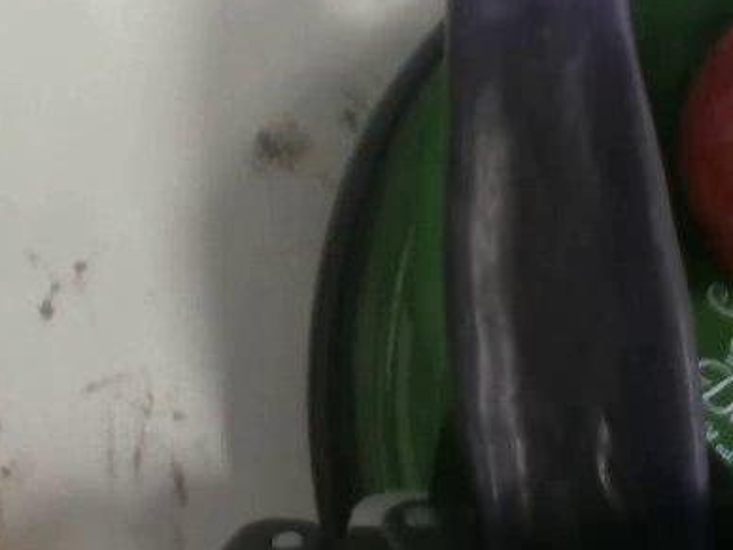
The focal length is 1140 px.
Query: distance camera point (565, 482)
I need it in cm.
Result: 15.2 cm
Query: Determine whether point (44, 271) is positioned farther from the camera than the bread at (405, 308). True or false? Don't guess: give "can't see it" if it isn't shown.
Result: can't see it
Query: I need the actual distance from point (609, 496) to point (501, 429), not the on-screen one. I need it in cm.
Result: 1.6 cm
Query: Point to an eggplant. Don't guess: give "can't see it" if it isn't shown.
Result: (562, 301)
